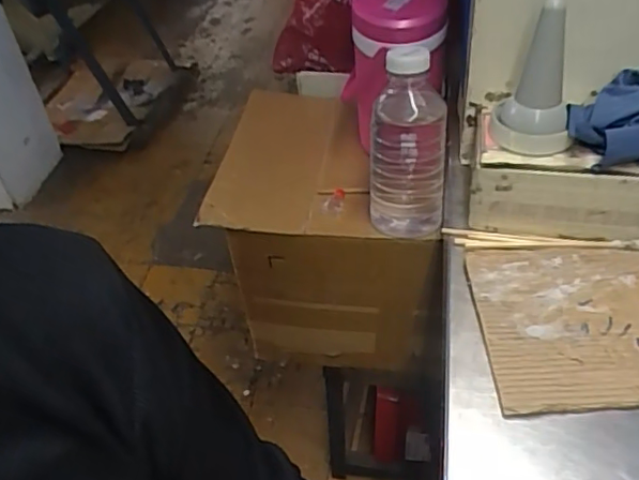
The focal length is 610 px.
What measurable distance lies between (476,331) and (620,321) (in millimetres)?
123

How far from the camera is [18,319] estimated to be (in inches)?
7.72

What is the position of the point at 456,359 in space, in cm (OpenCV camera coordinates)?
(11.8, 10.2, 52.6)

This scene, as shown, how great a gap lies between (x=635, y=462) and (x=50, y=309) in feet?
1.407

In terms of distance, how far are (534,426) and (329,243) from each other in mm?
381

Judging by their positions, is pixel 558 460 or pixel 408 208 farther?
pixel 408 208

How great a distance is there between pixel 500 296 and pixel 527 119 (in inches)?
7.07

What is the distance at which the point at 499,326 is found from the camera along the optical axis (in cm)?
54.6

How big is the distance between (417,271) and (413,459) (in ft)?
1.808

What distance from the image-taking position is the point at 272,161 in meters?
0.960

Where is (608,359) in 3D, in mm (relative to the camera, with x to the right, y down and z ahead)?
(241, 100, 511)

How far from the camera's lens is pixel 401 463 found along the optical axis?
1.210 metres

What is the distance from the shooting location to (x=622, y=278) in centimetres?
57.6

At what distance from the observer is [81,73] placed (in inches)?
106.53

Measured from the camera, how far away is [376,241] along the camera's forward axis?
2.553 feet

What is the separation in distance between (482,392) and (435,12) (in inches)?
17.51

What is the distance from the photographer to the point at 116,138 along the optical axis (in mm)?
2319

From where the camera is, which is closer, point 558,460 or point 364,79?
point 558,460

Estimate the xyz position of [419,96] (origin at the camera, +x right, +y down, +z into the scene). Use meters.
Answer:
(0.112, -0.160, 0.688)

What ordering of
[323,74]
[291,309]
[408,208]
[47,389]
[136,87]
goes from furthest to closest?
[136,87]
[323,74]
[291,309]
[408,208]
[47,389]

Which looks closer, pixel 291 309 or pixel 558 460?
pixel 558 460

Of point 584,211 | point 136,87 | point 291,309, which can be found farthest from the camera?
point 136,87

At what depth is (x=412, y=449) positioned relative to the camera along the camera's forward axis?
3.854ft
